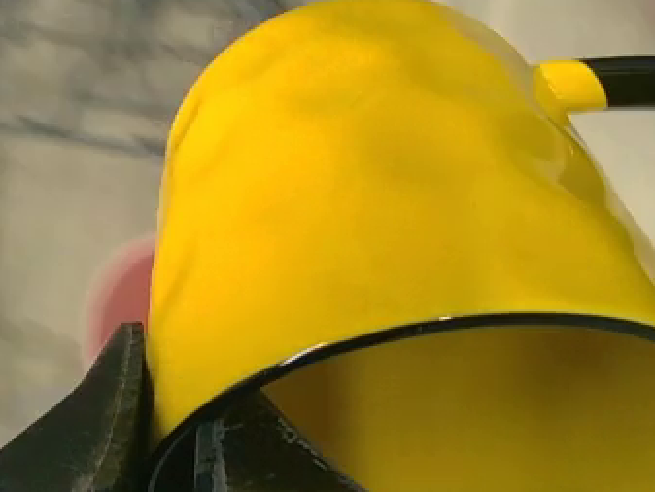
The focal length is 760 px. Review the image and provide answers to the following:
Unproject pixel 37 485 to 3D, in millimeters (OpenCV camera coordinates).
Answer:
(-28, 23, 71)

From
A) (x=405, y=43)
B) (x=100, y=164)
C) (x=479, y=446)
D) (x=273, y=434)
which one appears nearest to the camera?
(x=273, y=434)

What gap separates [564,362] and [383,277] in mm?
73

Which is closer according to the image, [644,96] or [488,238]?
[488,238]

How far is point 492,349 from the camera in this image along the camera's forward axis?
16.3cm

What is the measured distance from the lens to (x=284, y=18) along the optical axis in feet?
0.46

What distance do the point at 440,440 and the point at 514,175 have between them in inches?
2.79

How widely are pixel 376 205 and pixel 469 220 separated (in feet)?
0.04

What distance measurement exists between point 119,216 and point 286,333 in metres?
0.39

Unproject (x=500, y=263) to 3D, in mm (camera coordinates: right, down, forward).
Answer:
(21, 2, 96)

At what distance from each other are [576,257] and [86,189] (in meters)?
0.41

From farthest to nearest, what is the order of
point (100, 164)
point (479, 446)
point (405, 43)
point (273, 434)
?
point (100, 164) > point (479, 446) > point (405, 43) > point (273, 434)

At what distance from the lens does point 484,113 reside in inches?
4.57

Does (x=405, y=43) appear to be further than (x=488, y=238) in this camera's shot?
Yes

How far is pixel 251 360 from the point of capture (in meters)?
0.10

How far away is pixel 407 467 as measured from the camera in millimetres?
157

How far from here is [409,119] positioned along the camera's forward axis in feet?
0.37

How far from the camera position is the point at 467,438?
15.9cm

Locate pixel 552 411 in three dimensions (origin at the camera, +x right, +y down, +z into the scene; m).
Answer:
(0.043, 0.032, 0.154)

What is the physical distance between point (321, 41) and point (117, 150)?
1.168ft

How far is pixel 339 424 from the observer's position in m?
0.16

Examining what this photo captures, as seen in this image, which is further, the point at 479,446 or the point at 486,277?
the point at 479,446

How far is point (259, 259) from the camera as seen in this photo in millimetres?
104
